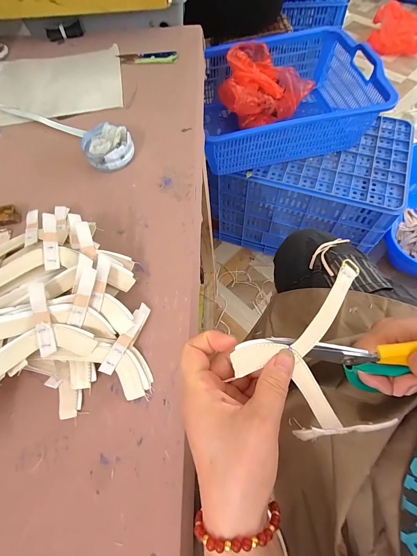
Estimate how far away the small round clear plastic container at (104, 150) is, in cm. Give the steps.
Endpoints: (81, 147), (134, 147)
Physical size ≈ 7.8 cm
Size in pixels = 134 - 81 = 53 px
Focal length ≈ 280 px
Distance = focal length * physical size / size in pixels = 280 * 7.8 / 53 = 41.2 cm
